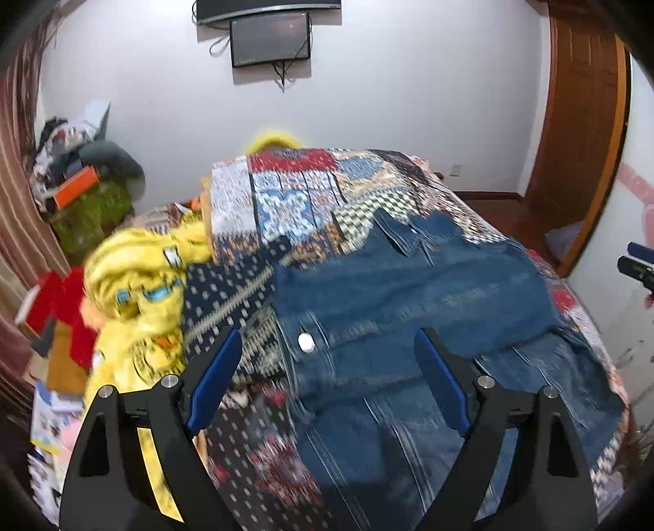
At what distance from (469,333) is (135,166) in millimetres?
1662

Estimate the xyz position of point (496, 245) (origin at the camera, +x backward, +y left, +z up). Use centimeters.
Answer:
(-42.3, -33.5, 3.7)

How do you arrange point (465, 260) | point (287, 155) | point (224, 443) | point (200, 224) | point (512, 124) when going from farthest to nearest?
point (512, 124) → point (287, 155) → point (200, 224) → point (465, 260) → point (224, 443)

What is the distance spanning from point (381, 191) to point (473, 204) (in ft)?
5.067

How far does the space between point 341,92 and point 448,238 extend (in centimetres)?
114.8

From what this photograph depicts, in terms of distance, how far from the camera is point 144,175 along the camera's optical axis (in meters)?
1.175

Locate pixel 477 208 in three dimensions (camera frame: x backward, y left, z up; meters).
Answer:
(-1.652, -1.140, 0.427)

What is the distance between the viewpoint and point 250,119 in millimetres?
1155

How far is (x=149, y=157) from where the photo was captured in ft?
3.671

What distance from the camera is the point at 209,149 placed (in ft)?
3.956

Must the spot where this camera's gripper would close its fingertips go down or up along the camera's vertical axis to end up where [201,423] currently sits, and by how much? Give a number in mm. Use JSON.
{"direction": "down", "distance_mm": 18}

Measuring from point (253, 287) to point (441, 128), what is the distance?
158.2 cm

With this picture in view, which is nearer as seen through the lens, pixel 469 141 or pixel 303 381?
pixel 303 381

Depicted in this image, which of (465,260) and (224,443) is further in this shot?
(465,260)

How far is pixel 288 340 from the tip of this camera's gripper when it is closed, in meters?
0.153

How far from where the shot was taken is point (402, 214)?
1.692 feet

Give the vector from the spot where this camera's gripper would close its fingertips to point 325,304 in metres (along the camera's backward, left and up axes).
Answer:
(-0.183, 0.003, -0.015)

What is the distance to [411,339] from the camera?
291 mm

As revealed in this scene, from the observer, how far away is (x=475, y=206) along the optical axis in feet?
5.454

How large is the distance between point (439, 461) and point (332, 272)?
28.1cm

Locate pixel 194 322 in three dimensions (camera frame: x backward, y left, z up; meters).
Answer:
(-0.331, 0.200, -0.087)

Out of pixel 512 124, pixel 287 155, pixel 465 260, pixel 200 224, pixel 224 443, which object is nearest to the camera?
pixel 224 443

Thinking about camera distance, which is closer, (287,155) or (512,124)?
(287,155)

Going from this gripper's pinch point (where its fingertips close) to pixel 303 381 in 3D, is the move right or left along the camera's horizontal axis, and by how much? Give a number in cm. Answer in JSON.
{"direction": "left", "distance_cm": 2.6}

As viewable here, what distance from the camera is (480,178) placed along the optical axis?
65.38 inches

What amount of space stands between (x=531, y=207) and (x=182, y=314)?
8.082ft

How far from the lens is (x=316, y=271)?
36.6cm
